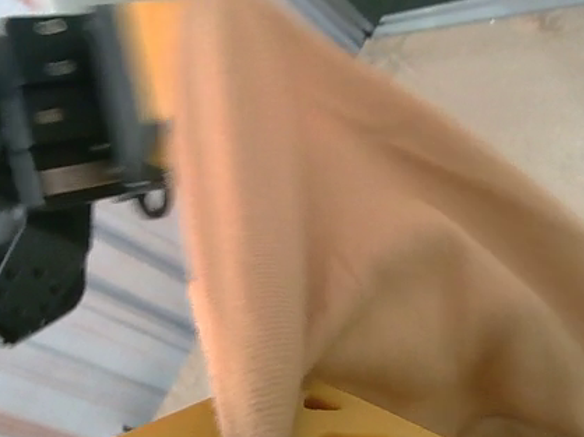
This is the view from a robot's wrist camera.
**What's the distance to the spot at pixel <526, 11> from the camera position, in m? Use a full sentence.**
Looking through the camera, the spot at pixel <526, 11> is about 0.600 metres away.

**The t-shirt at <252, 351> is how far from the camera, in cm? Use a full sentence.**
The t-shirt at <252, 351> sits 6.9 centimetres from the camera.

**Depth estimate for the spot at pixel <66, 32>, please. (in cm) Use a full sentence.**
Measured from the camera, the spot at pixel <66, 32> is 18.9 centimetres away.

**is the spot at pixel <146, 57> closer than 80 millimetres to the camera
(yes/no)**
No.

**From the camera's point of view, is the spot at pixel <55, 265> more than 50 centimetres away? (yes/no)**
No.

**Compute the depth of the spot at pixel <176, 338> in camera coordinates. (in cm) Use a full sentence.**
The spot at pixel <176, 338> has a depth from the camera of 85.1 centimetres.

